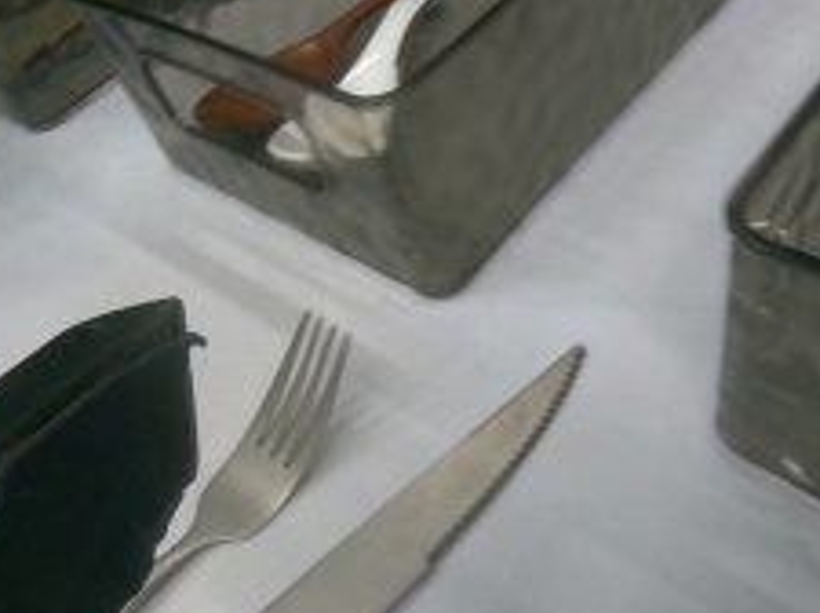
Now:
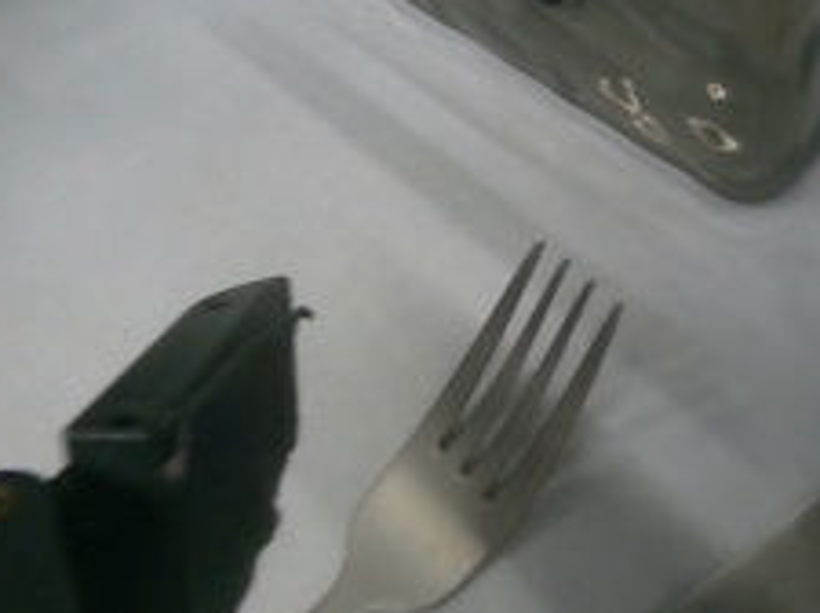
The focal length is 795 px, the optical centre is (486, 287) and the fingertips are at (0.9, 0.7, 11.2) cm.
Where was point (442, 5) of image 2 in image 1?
[267, 203]
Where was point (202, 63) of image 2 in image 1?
[105, 246]
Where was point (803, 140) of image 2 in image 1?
[461, 259]
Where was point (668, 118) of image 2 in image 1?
[387, 251]
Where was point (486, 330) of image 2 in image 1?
[283, 375]
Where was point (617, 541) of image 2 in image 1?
[361, 481]
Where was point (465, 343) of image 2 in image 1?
[268, 385]
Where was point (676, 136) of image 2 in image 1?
[395, 262]
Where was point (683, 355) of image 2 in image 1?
[402, 382]
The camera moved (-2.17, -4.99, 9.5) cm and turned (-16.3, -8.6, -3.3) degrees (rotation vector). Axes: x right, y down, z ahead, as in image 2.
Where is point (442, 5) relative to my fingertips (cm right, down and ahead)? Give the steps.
Same point in image 1: (267, 203)
Lens distortion: small
Without the rotation = (267, 203) rotated by (16.3, 8.6, 3.3) degrees = (392, -43)
Disparity in x = 392 - 442 = -50 px
Pixels from centre = 392 - 486 = -94 px
Depth = (focal length · move right - pixels from centre · move ahead) / disparity = (795 · (-2.17) - (-94) · 9.5) / (-50) = (-1725.15 - (-893)) / (-50) = -832.15 / (-50) = 16.6 cm
Right of the camera = (x - centre x) · depth / focal length = (442 - 486) · 16.6 / 795 = -0.9 cm
Down from the camera = (y - centre y) · depth / focal length = (5 - 287) · 16.6 / 795 = -5.9 cm
Offset = (right, down, depth) - fingertips = (-0.9, -5.9, 16.6) - (0.9, 0.7, 11.2) = (-1.8, -6.6, 5.4) cm
Between the fingers? no
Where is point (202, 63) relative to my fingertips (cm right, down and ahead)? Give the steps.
Same point in image 1: (105, 246)
Lens distortion: small
Without the rotation = (105, 246) rotated by (16.3, 8.6, 3.3) degrees = (235, 0)
Disparity in y = 0 - 63 = -63 px
Pixels from centre = 0 - 287 = -287 px
Depth = (focal length · move down - pixels from centre · move ahead) / disparity = (795 · (-4.99) - (-287) · 9.5) / (-63) = (-3967.05 - (-2726.5)) / (-63) = -1240.55 / (-63) = 19.7 cm
Right of the camera = (x - centre x) · depth / focal length = (202 - 486) · 19.7 / 795 = -7.0 cm
Down from the camera = (y - centre y) · depth / focal length = (63 - 287) · 19.7 / 795 = -5.6 cm
Offset = (right, down, depth) - fingertips = (-7.0, -5.6, 19.7) - (0.9, 0.7, 11.2) = (-7.9, -6.3, 8.5) cm
Between the fingers? no
